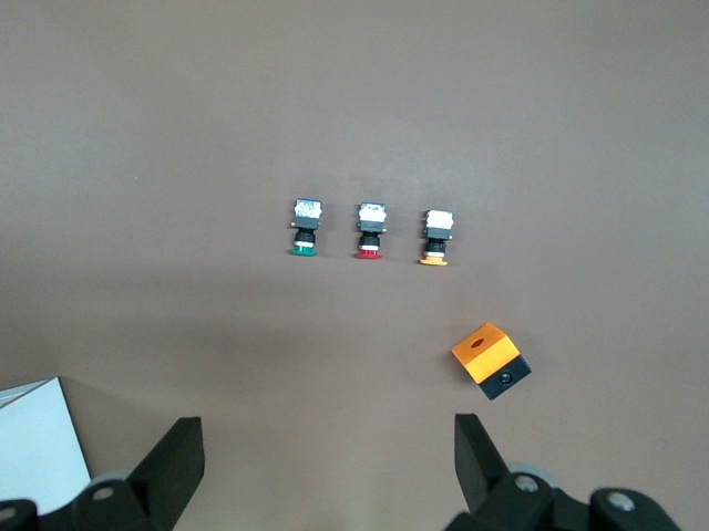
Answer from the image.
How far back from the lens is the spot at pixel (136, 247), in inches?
24.1 inches from the camera.
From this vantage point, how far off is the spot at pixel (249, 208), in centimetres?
61.3 centimetres, roughly.
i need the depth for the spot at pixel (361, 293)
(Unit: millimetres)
Depth: 634 millimetres.
